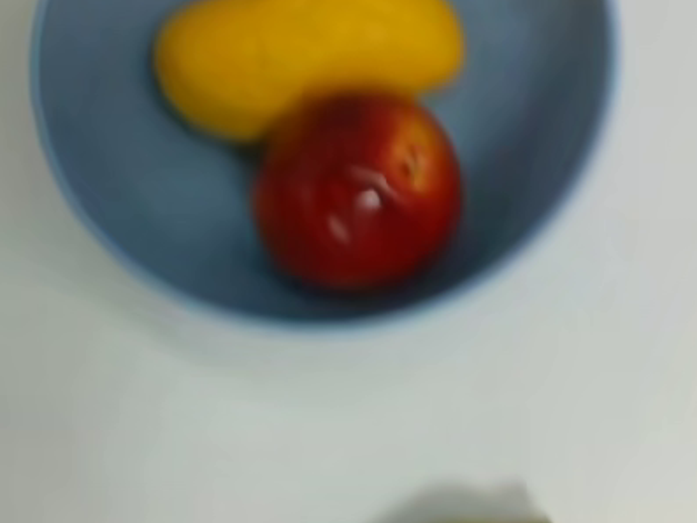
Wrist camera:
(1) distance from camera to the surface at (144, 488)?
Solution: Approximately 408 mm
(2) Order the surface at (150, 251) and the surface at (653, 153) by distance to the camera: which is closest?
Solution: The surface at (150, 251)
(3) Please tell me the depth of the surface at (136, 357) as seen from the camera.
Solution: Approximately 420 mm
(4) Estimate the camera's range to the surface at (0, 494).
Solution: Approximately 406 mm
(5) does the surface at (311, 522) sit further than 1000 mm away from the lens
Yes or no?
Solution: No
(6) Please estimate how far the surface at (14, 74) lies from the surface at (653, 153).
Solution: Approximately 268 mm
